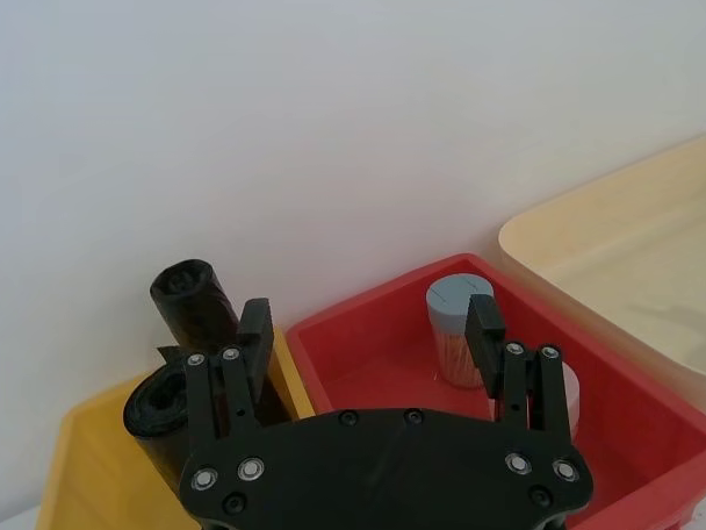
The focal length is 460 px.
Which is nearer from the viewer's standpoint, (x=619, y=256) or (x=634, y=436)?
(x=634, y=436)

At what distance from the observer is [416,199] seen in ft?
1.299

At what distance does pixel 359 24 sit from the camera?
320 mm

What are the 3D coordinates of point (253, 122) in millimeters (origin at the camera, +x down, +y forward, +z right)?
(-99, 318, -69)

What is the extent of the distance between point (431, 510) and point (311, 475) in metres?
0.028

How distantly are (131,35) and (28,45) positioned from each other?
54mm

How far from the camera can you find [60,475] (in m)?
0.310

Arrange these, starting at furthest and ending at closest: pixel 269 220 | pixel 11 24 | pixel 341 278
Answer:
pixel 341 278 → pixel 269 220 → pixel 11 24

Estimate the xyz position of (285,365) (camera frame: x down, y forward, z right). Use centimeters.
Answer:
(7.0, 31.7, -4.7)

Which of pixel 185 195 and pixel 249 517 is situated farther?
pixel 185 195

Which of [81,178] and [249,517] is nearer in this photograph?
[249,517]

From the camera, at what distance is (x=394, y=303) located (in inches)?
15.71

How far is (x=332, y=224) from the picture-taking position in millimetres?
373

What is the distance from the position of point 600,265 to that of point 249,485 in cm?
46.7

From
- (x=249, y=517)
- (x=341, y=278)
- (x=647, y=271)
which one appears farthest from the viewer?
(x=647, y=271)

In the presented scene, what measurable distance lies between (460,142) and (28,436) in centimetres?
41.4

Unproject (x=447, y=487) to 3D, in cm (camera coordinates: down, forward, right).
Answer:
(4.9, 10.0, 2.1)

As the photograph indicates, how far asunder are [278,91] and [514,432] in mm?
276

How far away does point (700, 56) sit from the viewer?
1.475ft

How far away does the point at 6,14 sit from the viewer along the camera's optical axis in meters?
0.245

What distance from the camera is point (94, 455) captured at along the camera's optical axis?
351 millimetres

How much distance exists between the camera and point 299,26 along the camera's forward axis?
30.5 cm

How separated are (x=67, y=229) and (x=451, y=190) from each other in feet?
0.974
